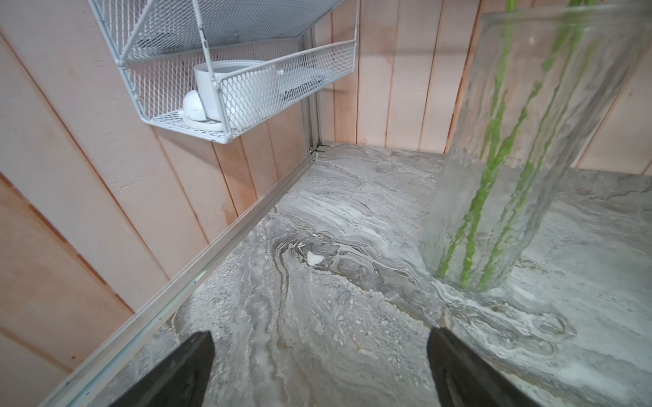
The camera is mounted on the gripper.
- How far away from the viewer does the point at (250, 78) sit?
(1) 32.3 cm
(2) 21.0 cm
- 2
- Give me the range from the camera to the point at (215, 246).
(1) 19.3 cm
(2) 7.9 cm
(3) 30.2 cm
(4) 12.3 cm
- 3
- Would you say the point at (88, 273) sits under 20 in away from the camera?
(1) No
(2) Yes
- 2
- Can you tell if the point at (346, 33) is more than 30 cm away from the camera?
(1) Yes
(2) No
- 1
